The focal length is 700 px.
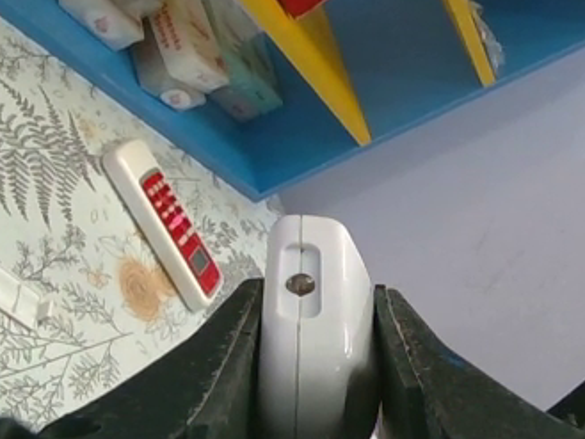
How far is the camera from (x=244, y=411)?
0.324 feet

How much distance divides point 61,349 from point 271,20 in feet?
0.93

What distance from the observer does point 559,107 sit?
0.78 m

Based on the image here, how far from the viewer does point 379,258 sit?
846 mm

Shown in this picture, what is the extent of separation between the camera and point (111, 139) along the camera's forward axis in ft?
1.72

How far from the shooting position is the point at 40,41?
484mm

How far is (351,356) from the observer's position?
110 millimetres

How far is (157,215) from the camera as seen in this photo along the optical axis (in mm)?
503

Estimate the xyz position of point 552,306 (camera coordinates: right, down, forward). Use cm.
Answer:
(29.5, 9.9, 77.7)

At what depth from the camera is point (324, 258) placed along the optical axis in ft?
0.41

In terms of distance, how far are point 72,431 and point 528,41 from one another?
2.145 feet

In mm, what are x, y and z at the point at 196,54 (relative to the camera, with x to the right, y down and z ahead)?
(-77, -133, 568)

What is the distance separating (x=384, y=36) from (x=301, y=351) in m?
0.67

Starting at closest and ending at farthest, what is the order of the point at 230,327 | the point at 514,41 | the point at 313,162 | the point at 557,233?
1. the point at 230,327
2. the point at 514,41
3. the point at 313,162
4. the point at 557,233

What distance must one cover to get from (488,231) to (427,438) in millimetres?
764

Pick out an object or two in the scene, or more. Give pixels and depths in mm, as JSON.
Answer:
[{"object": "remote control", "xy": [313, 372], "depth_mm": 107}]

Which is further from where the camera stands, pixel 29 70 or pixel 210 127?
pixel 210 127

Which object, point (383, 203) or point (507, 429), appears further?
point (383, 203)
